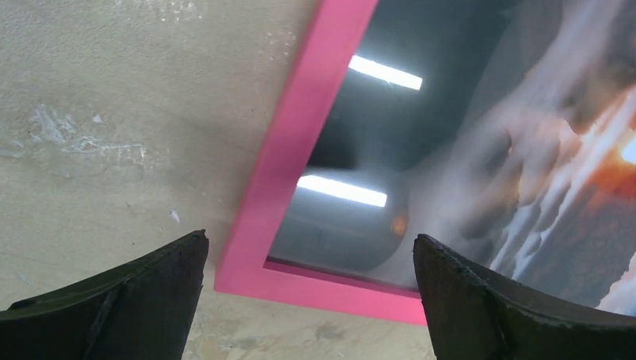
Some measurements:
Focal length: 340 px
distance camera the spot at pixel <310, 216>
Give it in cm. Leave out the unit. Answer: 18.6
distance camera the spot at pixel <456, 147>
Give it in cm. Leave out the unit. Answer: 19.7
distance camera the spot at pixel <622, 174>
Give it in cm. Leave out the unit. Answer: 23.2
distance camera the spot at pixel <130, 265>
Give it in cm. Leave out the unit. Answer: 10.3
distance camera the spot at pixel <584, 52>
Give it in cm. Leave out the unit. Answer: 18.8
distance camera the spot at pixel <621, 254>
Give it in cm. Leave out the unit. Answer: 27.3
